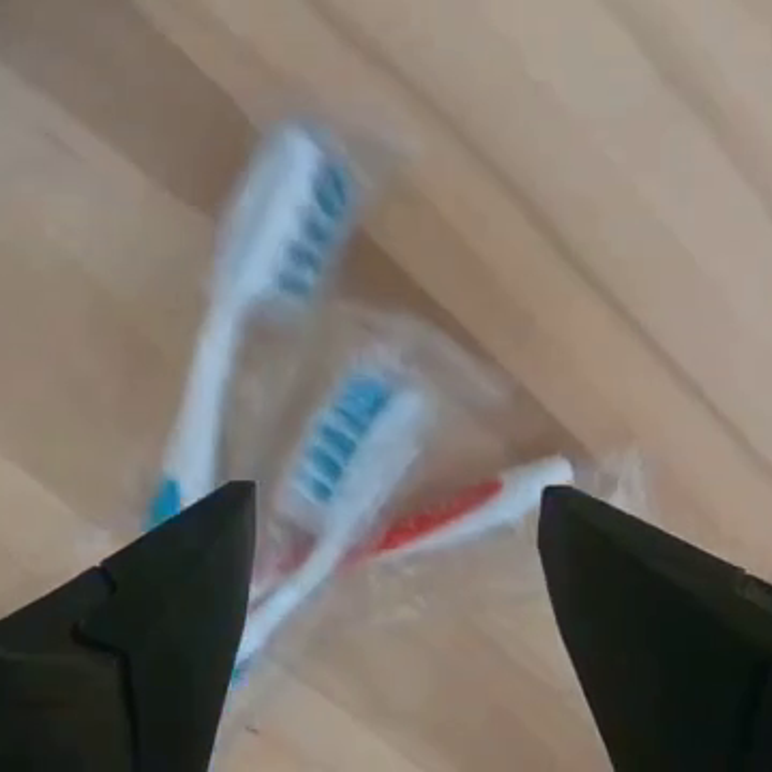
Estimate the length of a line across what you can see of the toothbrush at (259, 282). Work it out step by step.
Real size ≈ 9.3 cm
Endpoints: (150, 513), (329, 135)
Size in pixels = √((329 − 150)² + (513 − 135)²) = 418 px
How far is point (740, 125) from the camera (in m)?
0.150
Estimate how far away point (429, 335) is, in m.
0.159
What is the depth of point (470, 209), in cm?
15.2
